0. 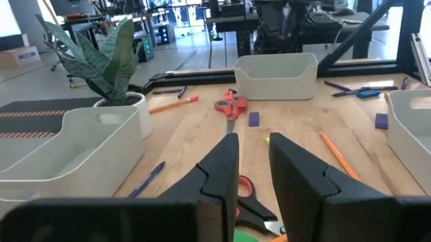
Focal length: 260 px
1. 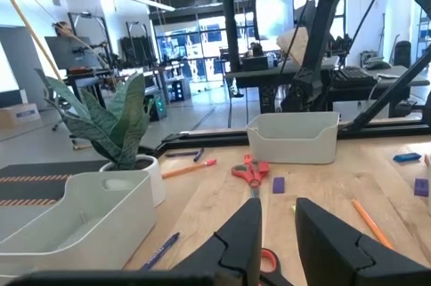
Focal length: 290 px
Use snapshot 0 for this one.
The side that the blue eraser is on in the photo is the right.
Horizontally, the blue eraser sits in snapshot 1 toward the right.
